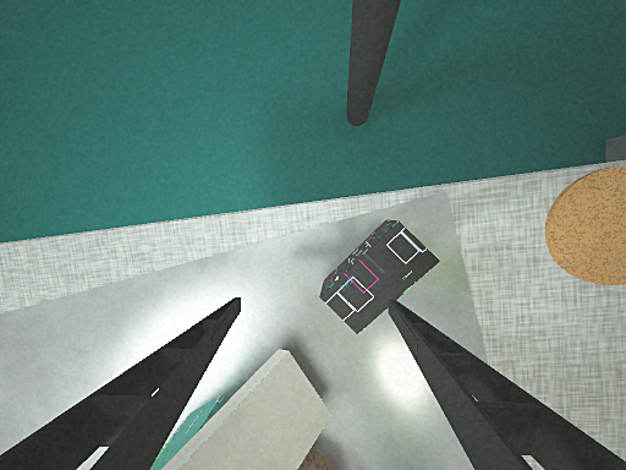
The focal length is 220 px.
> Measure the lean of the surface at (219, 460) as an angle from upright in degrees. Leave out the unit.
43
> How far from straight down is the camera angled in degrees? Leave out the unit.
9
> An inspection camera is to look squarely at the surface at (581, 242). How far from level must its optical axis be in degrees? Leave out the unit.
90
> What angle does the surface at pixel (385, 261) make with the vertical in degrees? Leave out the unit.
90
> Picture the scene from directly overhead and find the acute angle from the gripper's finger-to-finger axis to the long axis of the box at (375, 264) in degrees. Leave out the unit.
47
